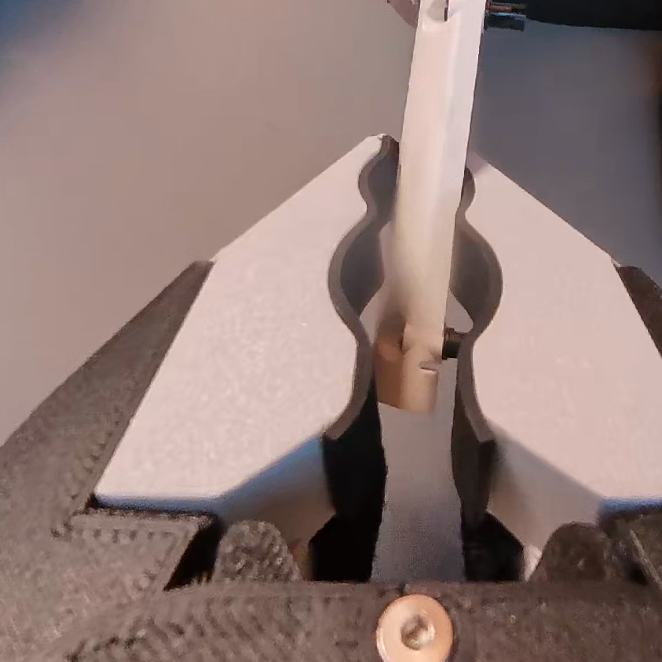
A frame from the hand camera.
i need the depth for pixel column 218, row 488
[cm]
about 7.2 centimetres

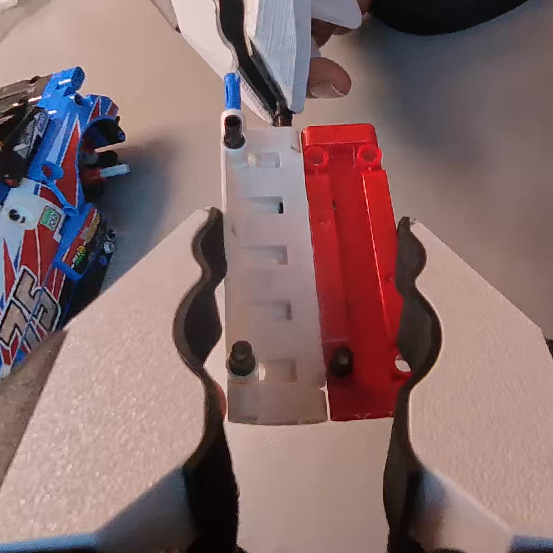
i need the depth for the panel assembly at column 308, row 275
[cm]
about 14.5 centimetres

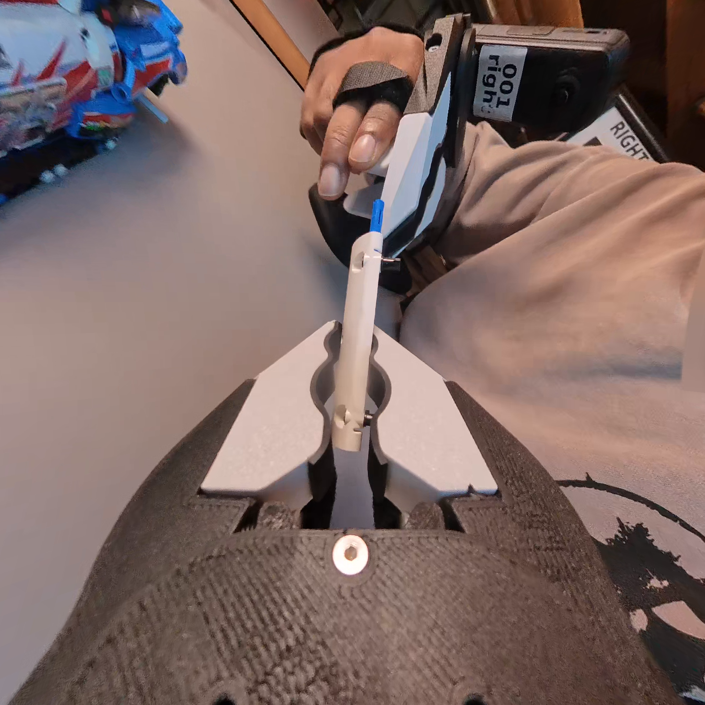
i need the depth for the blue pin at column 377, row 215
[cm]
about 12.9 centimetres

